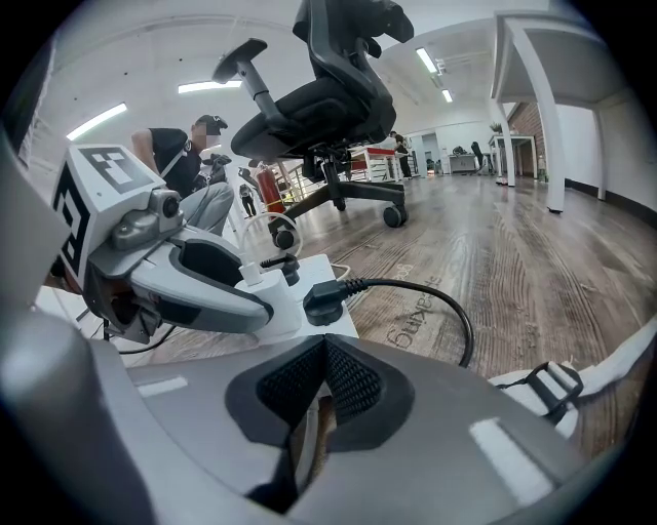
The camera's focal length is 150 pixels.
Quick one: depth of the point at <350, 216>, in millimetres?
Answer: Close to 698 millimetres.
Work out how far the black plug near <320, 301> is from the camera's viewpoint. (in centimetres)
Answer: That's 12.3 centimetres.
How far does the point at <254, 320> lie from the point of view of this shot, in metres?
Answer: Around 0.097 metres.
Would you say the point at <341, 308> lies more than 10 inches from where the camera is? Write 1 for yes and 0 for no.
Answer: 0
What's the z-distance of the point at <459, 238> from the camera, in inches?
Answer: It's roughly 10.0 inches from the lens.
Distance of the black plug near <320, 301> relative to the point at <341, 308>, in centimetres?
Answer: Best guess: 2.1 centimetres.
